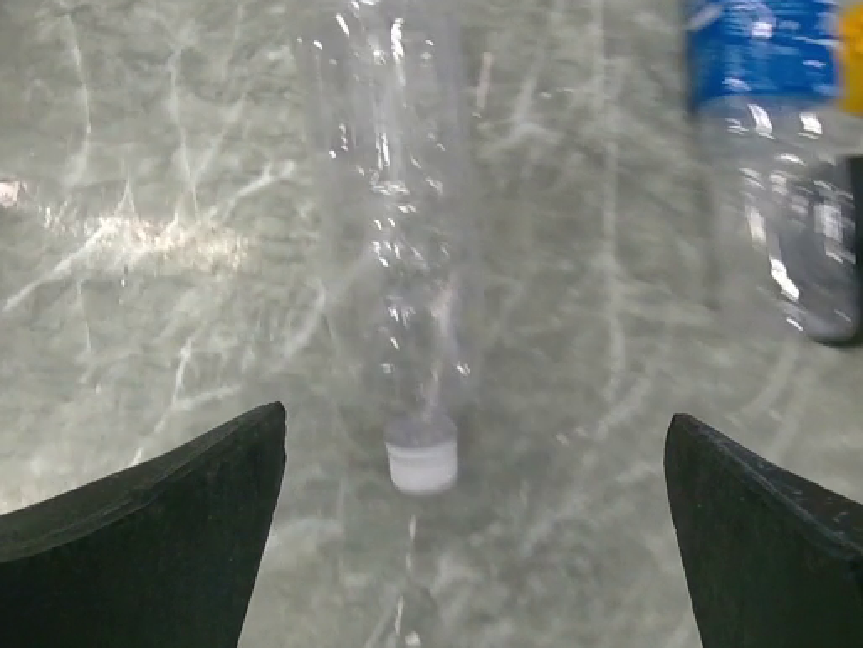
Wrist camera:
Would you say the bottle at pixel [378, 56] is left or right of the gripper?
left
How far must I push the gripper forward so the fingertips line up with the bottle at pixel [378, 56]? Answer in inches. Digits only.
7.8
